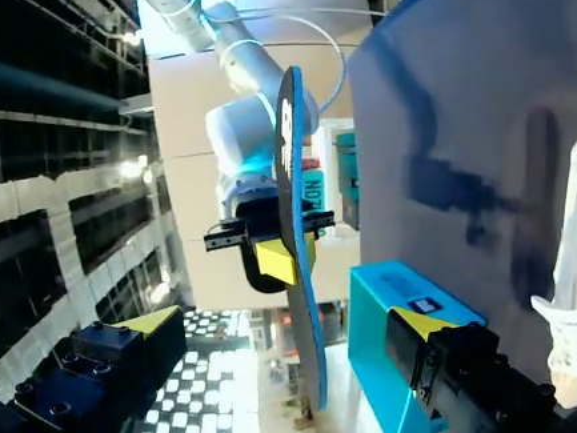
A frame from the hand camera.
Figure out the depth difference between the spot at 188,59 and the closer spot at 364,204
Answer: 0.81 meters
Figure out the depth difference between the spot at 59,157 and the closer spot at 208,116
Answer: 3.80 meters
Figure out the depth difference between the spot at 347,165 and the closer spot at 481,216
Answer: 1.46 meters
